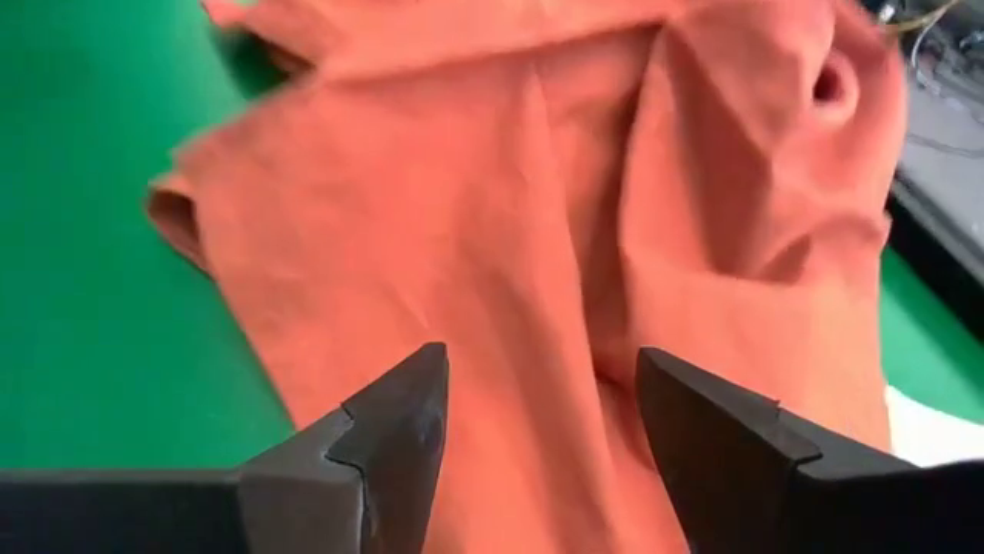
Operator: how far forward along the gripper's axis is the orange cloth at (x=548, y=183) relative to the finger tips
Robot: Approx. 59 millimetres.
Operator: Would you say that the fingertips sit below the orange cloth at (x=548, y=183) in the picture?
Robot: Yes.
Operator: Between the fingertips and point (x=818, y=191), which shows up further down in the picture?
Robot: The fingertips.
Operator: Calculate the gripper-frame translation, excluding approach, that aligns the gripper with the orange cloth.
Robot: 5 millimetres right, then 29 millimetres up.
